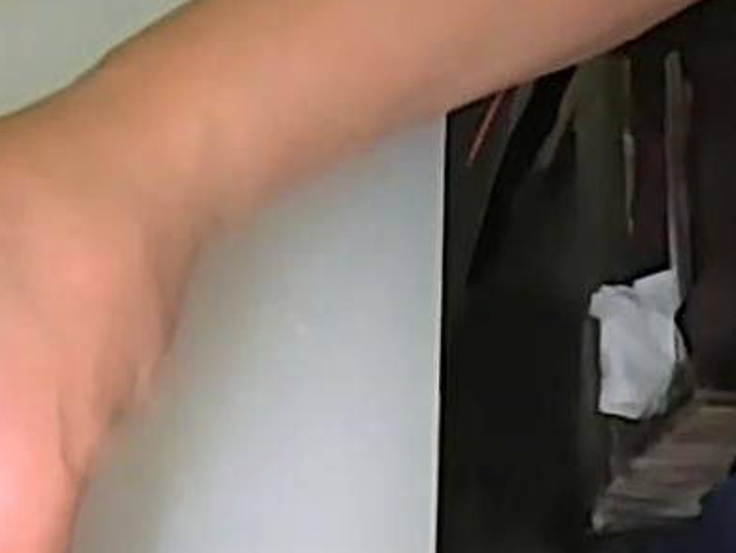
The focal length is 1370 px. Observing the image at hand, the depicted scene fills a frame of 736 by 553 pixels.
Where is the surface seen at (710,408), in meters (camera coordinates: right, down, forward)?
(0.185, 0.072, 0.751)

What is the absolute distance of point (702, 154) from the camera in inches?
26.90

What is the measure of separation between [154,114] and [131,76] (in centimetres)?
1.2

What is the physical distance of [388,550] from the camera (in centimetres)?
35.4

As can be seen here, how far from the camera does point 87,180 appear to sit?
28.6 cm

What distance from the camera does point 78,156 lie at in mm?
289

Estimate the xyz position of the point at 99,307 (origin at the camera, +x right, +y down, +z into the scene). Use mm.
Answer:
(-56, 7, 282)

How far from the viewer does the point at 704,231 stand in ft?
2.180

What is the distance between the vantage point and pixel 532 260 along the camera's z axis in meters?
1.118

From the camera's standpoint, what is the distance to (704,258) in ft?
2.160

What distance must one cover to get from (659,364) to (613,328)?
0.114ft

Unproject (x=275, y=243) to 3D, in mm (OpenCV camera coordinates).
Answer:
(-26, -9, 376)

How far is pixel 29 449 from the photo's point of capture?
0.278 meters

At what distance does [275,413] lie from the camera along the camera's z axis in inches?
14.44
